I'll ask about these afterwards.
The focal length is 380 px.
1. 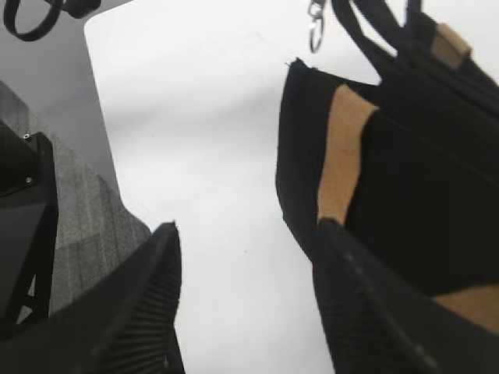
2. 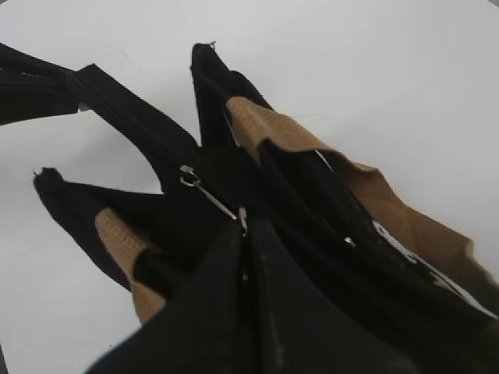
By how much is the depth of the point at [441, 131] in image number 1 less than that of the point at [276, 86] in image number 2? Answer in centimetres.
16.2
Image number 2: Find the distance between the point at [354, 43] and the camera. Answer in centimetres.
36.8
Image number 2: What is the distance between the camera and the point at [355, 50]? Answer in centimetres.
36.4
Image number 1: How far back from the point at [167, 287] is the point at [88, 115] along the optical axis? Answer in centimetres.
67.3
